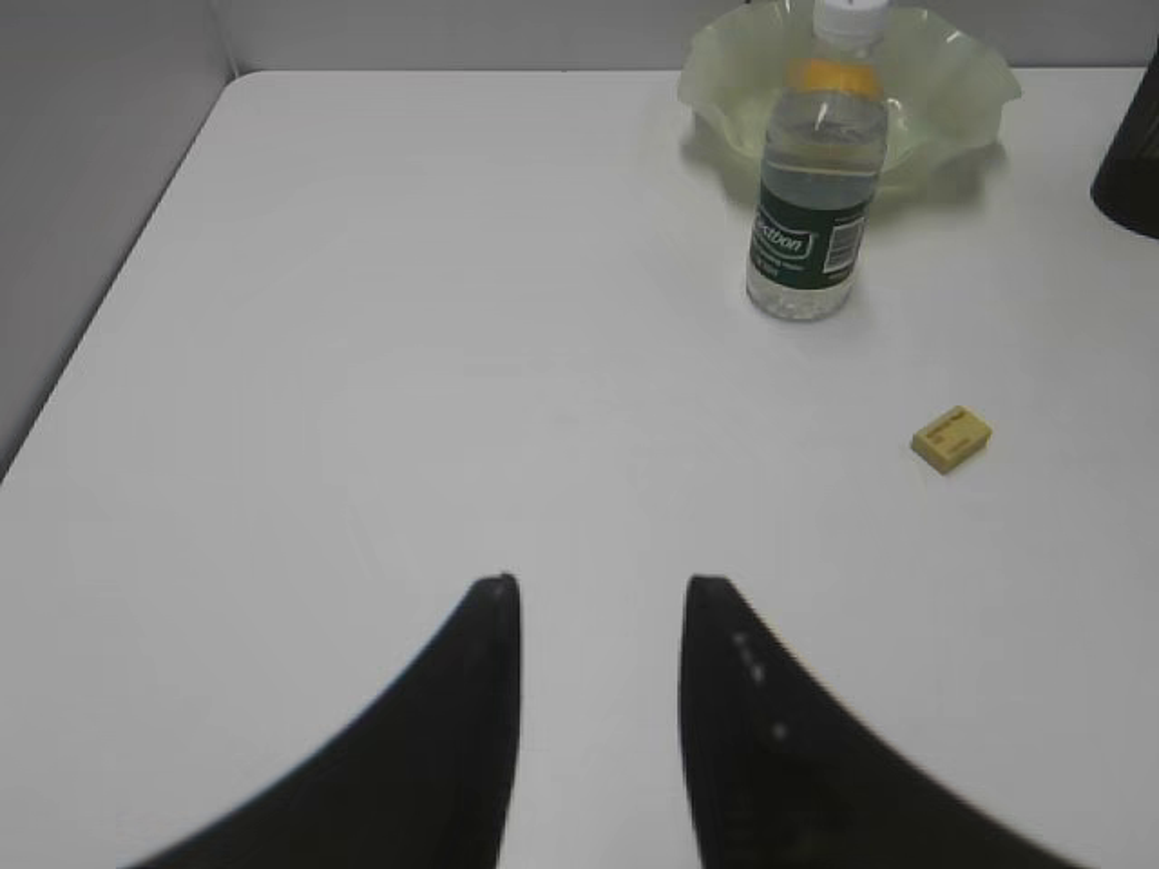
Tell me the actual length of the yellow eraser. 1.3 in
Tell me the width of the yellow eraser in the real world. 0.9 in
